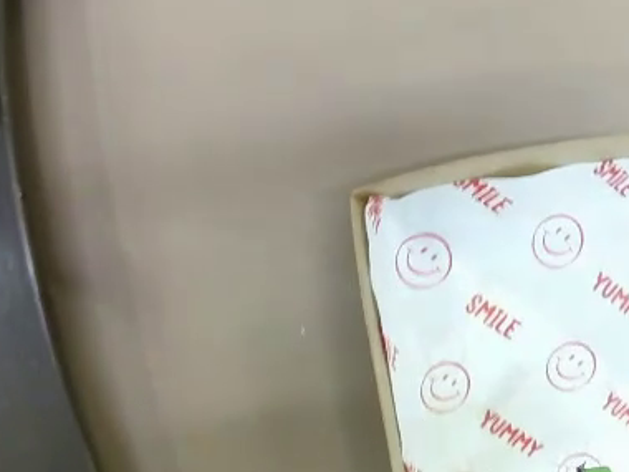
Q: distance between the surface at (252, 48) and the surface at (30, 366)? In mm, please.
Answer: 143 mm
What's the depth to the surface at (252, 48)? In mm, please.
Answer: 193 mm
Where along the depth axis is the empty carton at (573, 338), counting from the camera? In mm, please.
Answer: 189 mm
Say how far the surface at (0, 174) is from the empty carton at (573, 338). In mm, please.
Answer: 216 mm
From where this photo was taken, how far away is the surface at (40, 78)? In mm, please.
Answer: 203 mm
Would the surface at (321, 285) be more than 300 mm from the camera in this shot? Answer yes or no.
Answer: No
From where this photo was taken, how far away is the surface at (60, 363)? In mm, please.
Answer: 210 mm
